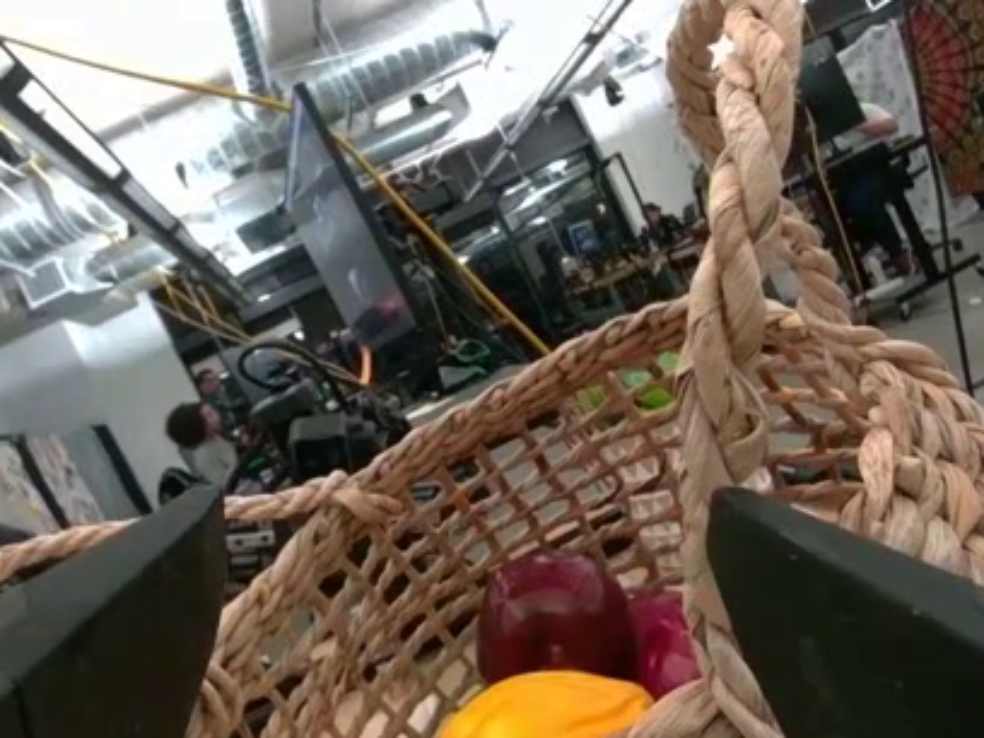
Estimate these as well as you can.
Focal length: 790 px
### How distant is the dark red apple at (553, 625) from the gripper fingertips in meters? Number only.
0.261

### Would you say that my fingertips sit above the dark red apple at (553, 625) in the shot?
yes

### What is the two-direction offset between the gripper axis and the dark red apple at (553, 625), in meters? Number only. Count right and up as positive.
(0.054, -0.169)

